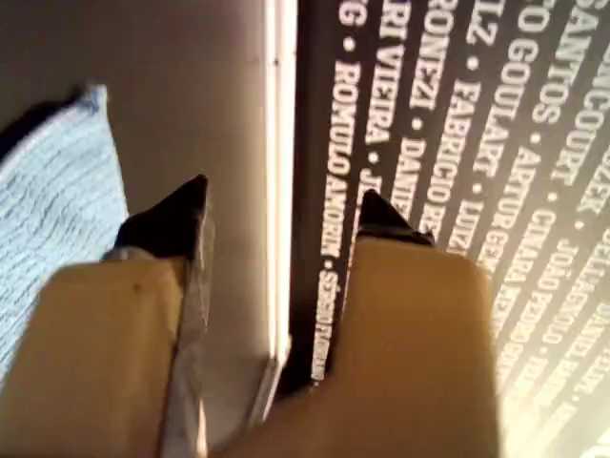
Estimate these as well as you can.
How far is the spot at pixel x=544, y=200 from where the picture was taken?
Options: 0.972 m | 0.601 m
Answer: 0.601 m
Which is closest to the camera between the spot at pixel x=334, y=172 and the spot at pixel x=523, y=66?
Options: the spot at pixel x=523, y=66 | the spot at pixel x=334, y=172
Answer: the spot at pixel x=523, y=66
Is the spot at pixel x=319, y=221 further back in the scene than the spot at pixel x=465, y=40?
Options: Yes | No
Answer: Yes
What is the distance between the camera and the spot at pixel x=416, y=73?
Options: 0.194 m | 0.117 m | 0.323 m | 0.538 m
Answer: 0.538 m
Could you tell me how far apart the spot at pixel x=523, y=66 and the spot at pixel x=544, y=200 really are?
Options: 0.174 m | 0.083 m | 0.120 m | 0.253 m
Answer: 0.174 m
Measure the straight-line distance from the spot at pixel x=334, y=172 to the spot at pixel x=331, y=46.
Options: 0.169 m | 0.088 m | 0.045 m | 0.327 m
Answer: 0.169 m
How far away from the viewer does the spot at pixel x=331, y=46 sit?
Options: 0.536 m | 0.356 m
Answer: 0.536 m
